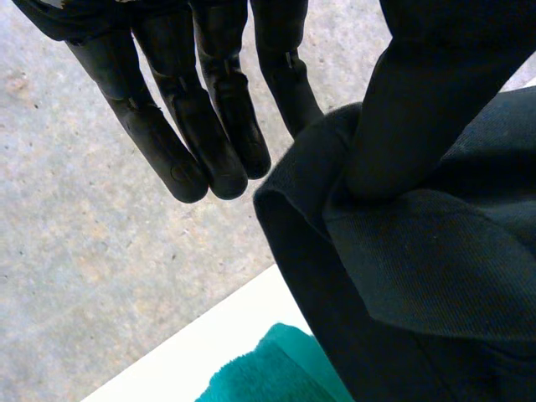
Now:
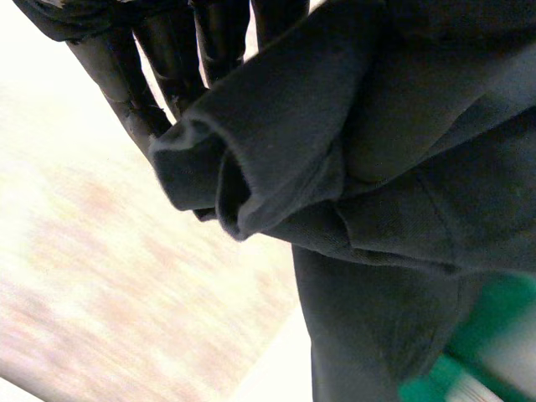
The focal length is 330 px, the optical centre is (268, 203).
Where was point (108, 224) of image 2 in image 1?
[15, 128]
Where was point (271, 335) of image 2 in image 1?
[163, 330]
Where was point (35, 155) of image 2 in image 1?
out of view
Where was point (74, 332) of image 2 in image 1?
out of view
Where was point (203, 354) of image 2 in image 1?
[71, 326]
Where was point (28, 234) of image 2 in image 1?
out of view
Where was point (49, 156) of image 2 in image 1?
out of view
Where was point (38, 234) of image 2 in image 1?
out of view
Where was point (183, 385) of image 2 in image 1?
[29, 358]
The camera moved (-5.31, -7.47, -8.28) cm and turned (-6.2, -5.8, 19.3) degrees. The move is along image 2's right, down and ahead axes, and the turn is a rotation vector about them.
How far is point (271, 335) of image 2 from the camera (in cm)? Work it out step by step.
Same point in image 1: (163, 330)
Lens distortion: small
With the camera's turn undone = (163, 330) rotated by (6.2, 5.8, -19.3) degrees = (240, 309)
Shift in x = 240 - 271 = -31 px
Pixels from centre = 240 - 268 = -28 px
Depth = (focal length × move right - pixels from centre × move ahead) / shift = (330 × (-5.31) - (-28) × (-8.28)) / (-31) = (-1752.3 - 231.84) / (-31) = -1984.14 / (-31) = 64.0 cm
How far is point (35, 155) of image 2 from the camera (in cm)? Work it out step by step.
Same point in image 1: out of view, so can't triangulate
Depth ≈ 53.0 cm
